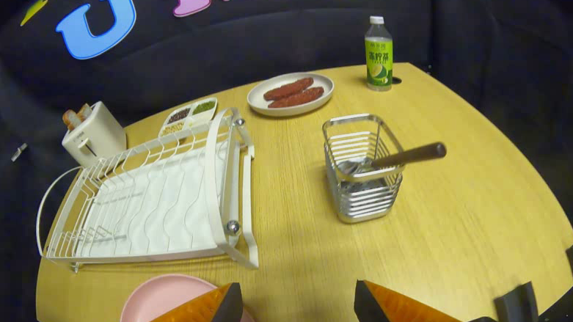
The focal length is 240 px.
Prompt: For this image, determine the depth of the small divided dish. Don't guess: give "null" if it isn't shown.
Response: 554 mm.

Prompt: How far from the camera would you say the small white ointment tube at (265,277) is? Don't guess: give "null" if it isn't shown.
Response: null

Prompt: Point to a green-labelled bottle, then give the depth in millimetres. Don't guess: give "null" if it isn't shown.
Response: (378,55), 436 mm

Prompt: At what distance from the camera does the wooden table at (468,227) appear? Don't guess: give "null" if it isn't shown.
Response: 223 mm.

